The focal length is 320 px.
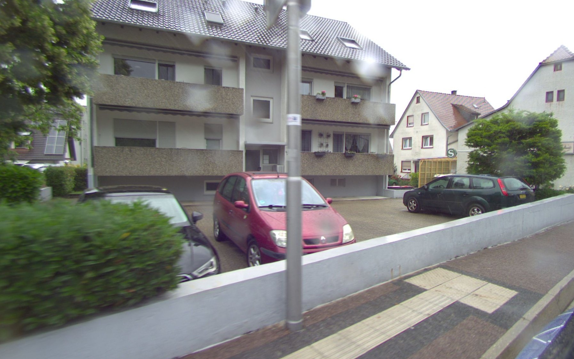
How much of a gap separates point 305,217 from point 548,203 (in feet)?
22.9

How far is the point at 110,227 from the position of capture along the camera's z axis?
496 cm

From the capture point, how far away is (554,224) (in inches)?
336

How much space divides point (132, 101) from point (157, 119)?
6.36 ft

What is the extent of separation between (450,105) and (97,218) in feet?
128

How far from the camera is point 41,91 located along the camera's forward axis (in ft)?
30.0

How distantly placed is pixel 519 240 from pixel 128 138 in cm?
1481

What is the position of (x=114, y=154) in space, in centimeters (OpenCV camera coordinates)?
(-700, -98, 1288)

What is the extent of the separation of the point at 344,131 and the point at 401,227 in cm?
1039

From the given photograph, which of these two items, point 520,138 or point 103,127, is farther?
point 103,127

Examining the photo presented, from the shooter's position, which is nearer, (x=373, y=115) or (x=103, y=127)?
(x=103, y=127)

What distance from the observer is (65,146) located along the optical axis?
44.4 meters

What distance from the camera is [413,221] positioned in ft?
32.5

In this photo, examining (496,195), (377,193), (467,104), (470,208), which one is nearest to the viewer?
(496,195)

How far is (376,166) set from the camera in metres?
17.6

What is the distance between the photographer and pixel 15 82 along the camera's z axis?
9.36m

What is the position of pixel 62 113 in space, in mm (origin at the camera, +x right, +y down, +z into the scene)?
(-18682, -5259, 26543)

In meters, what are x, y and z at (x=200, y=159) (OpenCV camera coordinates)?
(-3.86, -0.88, 14.12)

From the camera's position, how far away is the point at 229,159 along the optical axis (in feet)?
48.0

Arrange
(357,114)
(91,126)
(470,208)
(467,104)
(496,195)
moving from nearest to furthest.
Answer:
(496,195) → (470,208) → (91,126) → (357,114) → (467,104)

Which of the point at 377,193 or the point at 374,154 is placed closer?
the point at 374,154

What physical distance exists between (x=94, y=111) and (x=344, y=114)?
38.1 ft

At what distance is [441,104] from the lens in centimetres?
3584
